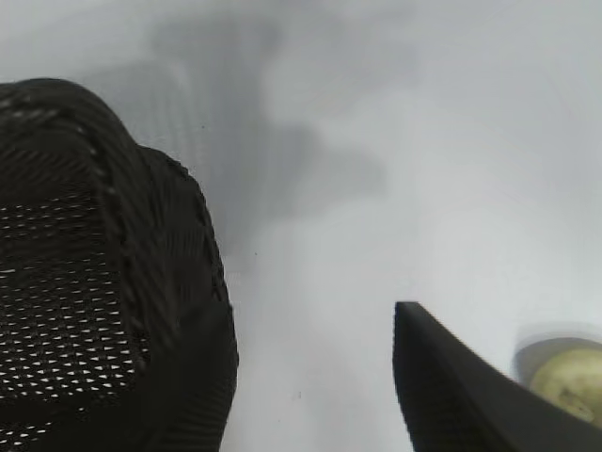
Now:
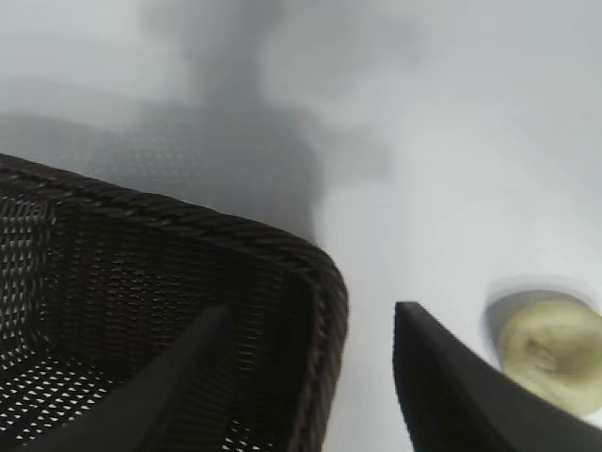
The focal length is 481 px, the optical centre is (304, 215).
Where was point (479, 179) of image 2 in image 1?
[511, 222]
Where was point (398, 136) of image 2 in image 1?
[430, 176]
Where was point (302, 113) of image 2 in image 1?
[335, 149]
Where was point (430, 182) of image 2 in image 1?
[462, 223]
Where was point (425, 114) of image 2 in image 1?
[458, 156]
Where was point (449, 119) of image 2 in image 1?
[482, 161]
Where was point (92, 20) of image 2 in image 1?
[130, 49]
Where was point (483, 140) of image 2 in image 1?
[516, 184]
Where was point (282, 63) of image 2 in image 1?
[317, 100]
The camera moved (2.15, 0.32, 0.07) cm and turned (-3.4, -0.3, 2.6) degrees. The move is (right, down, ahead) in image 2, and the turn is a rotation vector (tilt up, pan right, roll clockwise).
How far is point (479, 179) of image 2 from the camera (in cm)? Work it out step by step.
Same point in image 1: (511, 222)
Lens distortion: small
Corrected for the turn = (511, 222) rotated by (3.4, 0.3, -2.6) degrees = (514, 184)
Parallax in x = 514 - 479 = 35 px
Pixels from centre = 514 - 304 = 210 px
Depth = (focal length * move right - pixels from centre * move ahead) / parallax = (481 * 2.15 - 210 * 0.07) / 35 = (1034.15 - 14.7) / 35 = 1019.45 / 35 = 29.1 cm
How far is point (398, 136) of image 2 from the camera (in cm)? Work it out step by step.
Same point in image 1: (430, 176)
Lens distortion: small
Corrected for the turn = (430, 176) rotated by (3.4, 0.3, -2.6) degrees = (431, 141)
Parallax in x = 431 - 398 = 33 px
Pixels from centre = 431 - 304 = 127 px
Depth = (focal length * move right - pixels from centre * move ahead) / parallax = (481 * 2.15 - 127 * 0.07) / 33 = (1034.15 - 8.89) / 33 = 1025.26 / 33 = 31.1 cm
